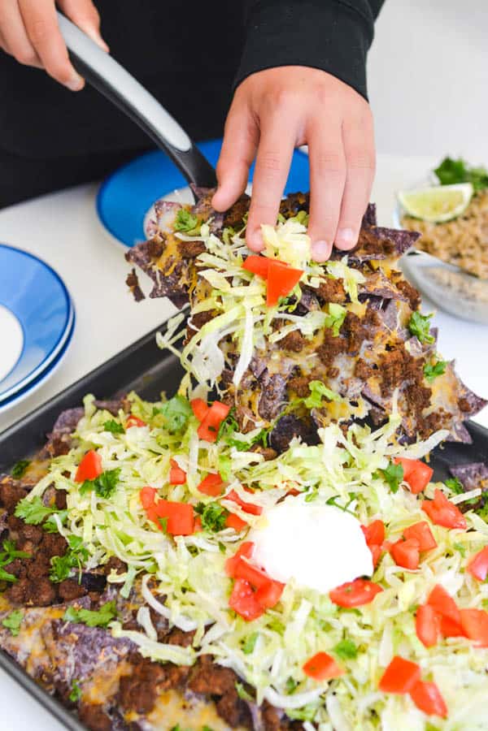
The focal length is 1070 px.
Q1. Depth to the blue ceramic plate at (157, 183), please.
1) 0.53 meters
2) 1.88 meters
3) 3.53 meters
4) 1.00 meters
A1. 4

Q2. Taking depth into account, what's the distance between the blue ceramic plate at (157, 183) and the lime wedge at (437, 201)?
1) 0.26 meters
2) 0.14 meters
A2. 1

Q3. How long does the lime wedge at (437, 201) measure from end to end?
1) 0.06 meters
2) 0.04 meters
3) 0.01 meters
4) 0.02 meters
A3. 1

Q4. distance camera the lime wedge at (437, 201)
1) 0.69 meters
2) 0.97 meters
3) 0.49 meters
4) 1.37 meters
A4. 2

